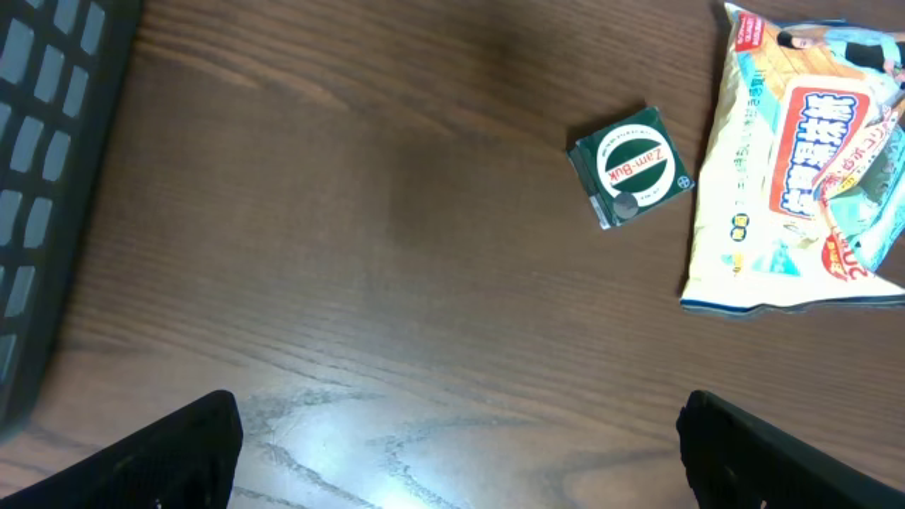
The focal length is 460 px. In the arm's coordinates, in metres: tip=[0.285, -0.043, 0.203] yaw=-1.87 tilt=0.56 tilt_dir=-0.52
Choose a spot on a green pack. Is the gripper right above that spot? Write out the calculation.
Green pack: pixel (627, 161)
Going straight down, the gripper lands at: (411, 335)
Gap right in the image ≈ 0.139 m
Gap up in the image ≈ 0.115 m
Image right, in the arm's axes = (cos(yaw), sin(yaw)) = (cos(-1.87), sin(-1.87)) = (-0.295, -0.956)
Image up, in the arm's axes = (-sin(yaw), cos(yaw)) = (0.956, -0.295)
Move = gap right × image right + gap up × image up = 0.139 × (-0.295, -0.956) + 0.115 × (0.956, -0.295) = (0.069, -0.167) m
New position = tip + move = (0.285, -0.043) + (0.069, -0.167) = (0.354, -0.210) m
Length of the move = √(0.069² + (-0.167)²) = 0.181 m
Lined up (within 0.02 m)? 0.181 ≥ 0.02, so no
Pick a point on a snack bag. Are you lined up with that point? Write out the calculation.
Snack bag: pixel (799, 221)
Going straight down, the gripper lands at: (411, 335)
Gap right in the image ≈ 0.249 m
Gap up in the image ≈ 0.076 m
Image right, in the arm's axes = (cos(yaw), sin(yaw)) = (cos(-1.87), sin(-1.87)) = (-0.295, -0.956)
Image up, in the arm's axes = (-sin(yaw), cos(yaw)) = (0.956, -0.295)
Move = gap right × image right + gap up × image up = 0.249 × (-0.295, -0.956) + 0.076 × (0.956, -0.295) = (-0.001, -0.260) m
New position = tip + move = (0.285, -0.043) + (-0.001, -0.260) = (0.284, -0.303) m
Length of the move = √((-0.001)² + (-0.260)²) = 0.260 m
Lined up (within 0.02 m)? 0.260 ≥ 0.02, so no
